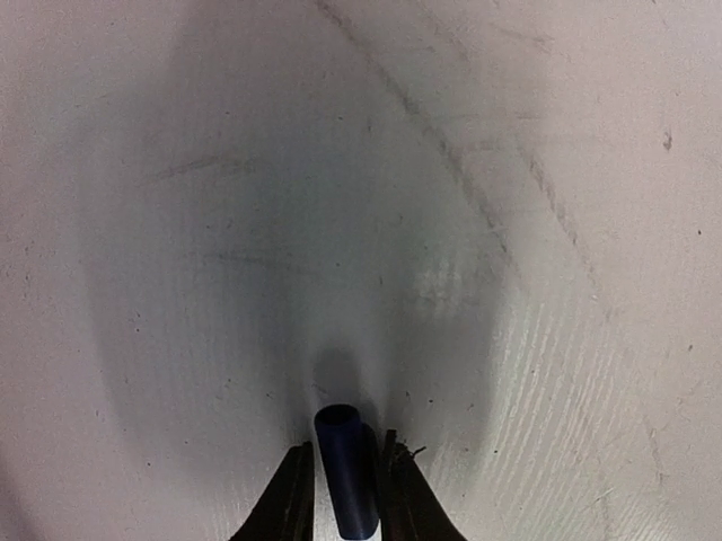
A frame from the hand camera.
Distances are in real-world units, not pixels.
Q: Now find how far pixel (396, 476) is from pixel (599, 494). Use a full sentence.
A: distance from pixel (599, 494) to pixel (396, 476) is roughly 8.9 centimeters
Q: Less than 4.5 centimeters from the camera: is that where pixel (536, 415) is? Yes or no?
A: no
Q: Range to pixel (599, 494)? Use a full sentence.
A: Seen from the camera, pixel (599, 494) lies at a depth of 10.0 centimeters.
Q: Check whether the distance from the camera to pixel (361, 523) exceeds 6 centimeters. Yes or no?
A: yes
